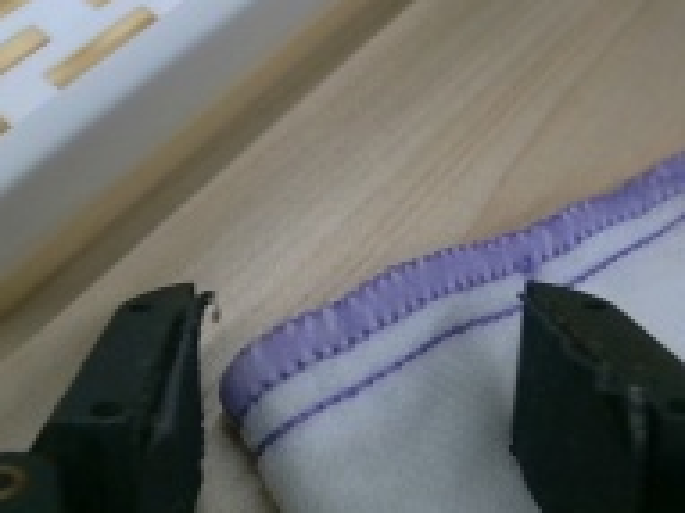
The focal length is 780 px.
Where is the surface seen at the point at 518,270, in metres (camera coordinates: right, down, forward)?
(0.023, 0.002, 0.106)

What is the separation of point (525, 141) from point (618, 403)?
8.1cm

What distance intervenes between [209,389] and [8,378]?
0.105ft

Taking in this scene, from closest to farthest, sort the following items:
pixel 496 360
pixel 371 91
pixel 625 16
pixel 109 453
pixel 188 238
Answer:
1. pixel 109 453
2. pixel 496 360
3. pixel 188 238
4. pixel 371 91
5. pixel 625 16

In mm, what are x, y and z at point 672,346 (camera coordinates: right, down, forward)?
(42, 12, 102)

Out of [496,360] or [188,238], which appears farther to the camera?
[188,238]

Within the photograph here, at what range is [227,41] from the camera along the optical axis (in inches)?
4.70

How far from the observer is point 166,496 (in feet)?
0.243

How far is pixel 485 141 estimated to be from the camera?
0.143m

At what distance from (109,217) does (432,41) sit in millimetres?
73

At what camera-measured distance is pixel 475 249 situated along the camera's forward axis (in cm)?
10.6

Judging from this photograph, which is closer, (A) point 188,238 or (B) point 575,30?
(A) point 188,238

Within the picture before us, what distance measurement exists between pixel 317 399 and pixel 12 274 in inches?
1.81

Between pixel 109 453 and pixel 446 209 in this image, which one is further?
pixel 446 209

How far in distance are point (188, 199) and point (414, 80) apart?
0.163ft

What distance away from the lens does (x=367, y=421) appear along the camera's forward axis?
104 mm

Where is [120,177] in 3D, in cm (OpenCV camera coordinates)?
(-3.3, -1.2, 11.5)

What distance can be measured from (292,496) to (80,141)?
0.055m

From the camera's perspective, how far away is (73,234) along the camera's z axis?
113 millimetres

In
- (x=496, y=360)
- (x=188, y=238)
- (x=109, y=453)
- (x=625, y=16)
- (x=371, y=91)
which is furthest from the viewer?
(x=625, y=16)

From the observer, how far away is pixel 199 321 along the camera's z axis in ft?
0.339

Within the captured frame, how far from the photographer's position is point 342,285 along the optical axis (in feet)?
0.405

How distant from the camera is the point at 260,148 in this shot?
13.4cm
